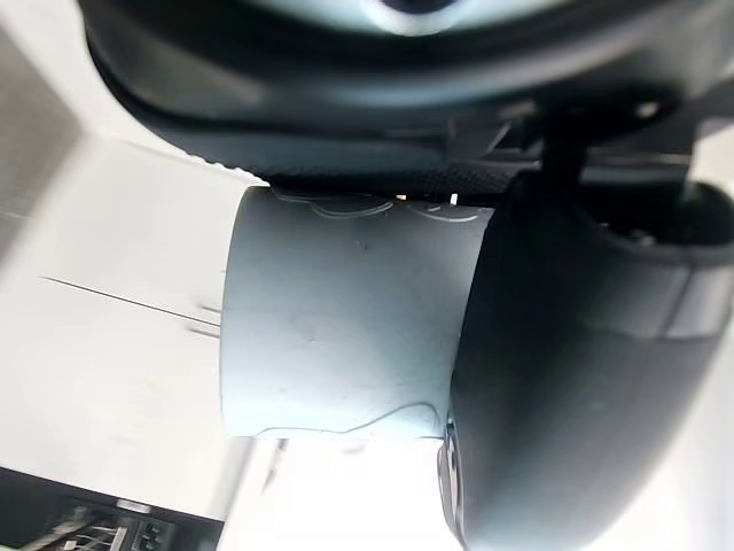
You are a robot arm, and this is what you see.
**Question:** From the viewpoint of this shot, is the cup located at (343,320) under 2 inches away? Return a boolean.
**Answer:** false

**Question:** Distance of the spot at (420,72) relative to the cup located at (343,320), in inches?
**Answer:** 1.8 inches

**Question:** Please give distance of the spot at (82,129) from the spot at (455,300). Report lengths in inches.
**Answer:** 47.8 inches

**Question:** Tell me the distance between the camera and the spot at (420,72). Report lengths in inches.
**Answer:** 1.7 inches

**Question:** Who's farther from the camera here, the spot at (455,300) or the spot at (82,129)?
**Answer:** the spot at (82,129)

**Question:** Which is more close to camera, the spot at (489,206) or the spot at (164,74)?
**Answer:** the spot at (164,74)

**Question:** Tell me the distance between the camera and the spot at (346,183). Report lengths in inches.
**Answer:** 2.9 inches

